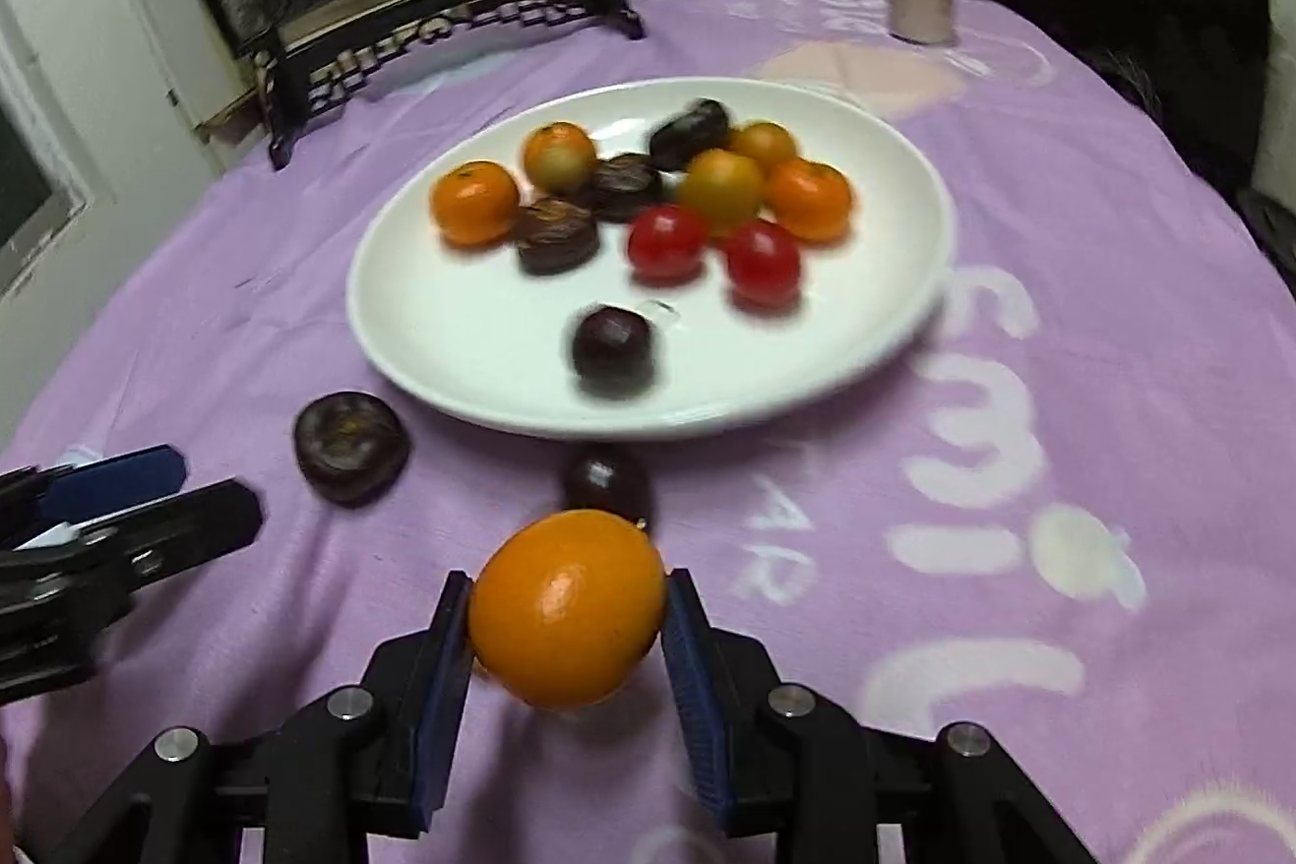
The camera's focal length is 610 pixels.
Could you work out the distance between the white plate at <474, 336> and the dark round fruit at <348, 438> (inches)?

~2.7 inches

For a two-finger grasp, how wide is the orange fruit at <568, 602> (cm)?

~3.2 centimeters

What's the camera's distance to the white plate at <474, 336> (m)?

~0.241 meters

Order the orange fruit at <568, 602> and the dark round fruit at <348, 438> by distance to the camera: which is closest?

The orange fruit

